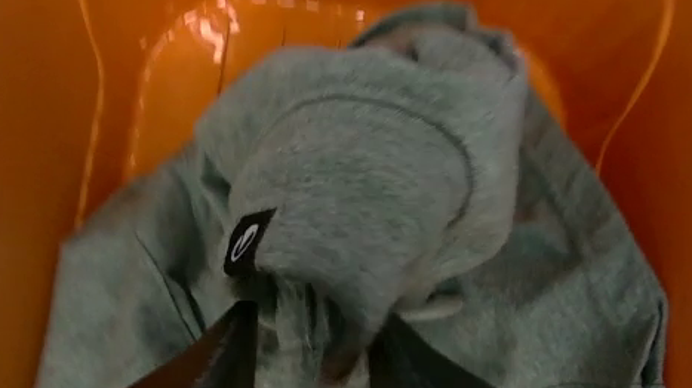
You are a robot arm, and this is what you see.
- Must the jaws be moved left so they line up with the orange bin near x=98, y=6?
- yes
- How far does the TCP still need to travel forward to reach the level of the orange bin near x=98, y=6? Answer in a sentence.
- Depth-wise, along the approach, the orange bin near x=98, y=6 lies in front of the fingers by 0.174 metres.
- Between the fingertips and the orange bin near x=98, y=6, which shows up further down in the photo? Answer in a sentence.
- The fingertips are further down in the photo.
